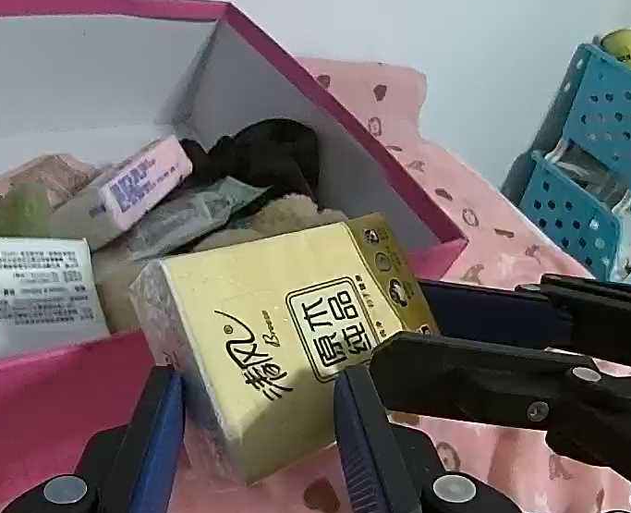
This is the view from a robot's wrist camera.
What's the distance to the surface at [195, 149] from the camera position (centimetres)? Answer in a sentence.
The surface at [195, 149] lies at roughly 32.8 cm from the camera.
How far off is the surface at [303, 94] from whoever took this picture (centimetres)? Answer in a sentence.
The camera depth at the surface at [303, 94] is 32.9 cm.
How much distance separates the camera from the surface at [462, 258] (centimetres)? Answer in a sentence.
The surface at [462, 258] has a depth from the camera of 44.1 cm.
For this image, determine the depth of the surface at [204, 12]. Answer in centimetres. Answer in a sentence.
The distance from the camera to the surface at [204, 12] is 35.5 cm.
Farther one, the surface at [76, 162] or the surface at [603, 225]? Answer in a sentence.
Measured from the camera, the farther of the surface at [76, 162] and the surface at [603, 225] is the surface at [603, 225].
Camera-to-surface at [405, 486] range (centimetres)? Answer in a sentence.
The range from the camera to the surface at [405, 486] is 8.3 cm.
